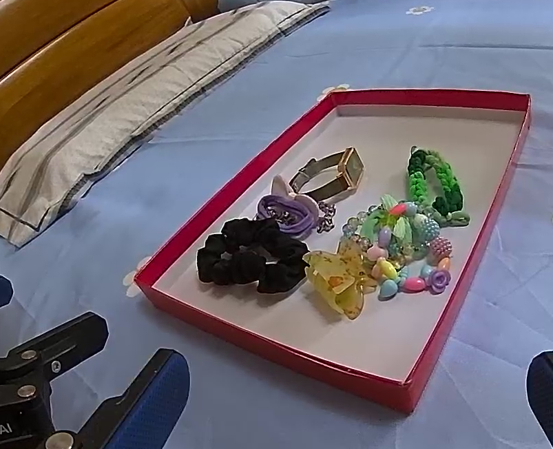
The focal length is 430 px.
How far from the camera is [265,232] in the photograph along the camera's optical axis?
0.295 m

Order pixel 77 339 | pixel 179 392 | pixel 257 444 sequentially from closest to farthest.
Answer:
1. pixel 179 392
2. pixel 77 339
3. pixel 257 444

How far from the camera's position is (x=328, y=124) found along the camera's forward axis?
435 mm

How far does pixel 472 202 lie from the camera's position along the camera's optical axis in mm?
269

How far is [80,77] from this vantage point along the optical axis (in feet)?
2.945

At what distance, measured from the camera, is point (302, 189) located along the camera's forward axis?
14.14 inches

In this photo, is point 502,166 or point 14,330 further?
point 14,330

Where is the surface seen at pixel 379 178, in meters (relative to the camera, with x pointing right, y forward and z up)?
(0.082, 0.331, 0.037)

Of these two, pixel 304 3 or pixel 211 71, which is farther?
pixel 304 3

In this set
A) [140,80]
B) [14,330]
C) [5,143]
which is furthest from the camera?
[5,143]

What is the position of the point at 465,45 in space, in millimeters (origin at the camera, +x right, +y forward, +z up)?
(235, 477, 236)

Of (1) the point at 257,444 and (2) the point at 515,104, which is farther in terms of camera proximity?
(2) the point at 515,104

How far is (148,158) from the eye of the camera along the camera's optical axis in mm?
559

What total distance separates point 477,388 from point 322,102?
333 mm

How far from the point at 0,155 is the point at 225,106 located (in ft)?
1.916

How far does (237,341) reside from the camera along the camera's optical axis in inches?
9.32

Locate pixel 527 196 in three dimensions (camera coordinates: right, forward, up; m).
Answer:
(0.169, 0.253, 0.020)

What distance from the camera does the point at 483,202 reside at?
0.868ft

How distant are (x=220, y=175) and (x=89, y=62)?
0.708 meters

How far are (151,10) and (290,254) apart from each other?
99.0 centimetres

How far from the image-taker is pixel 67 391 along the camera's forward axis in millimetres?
272

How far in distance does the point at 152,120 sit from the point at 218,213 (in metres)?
0.355

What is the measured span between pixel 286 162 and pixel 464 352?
25.5cm
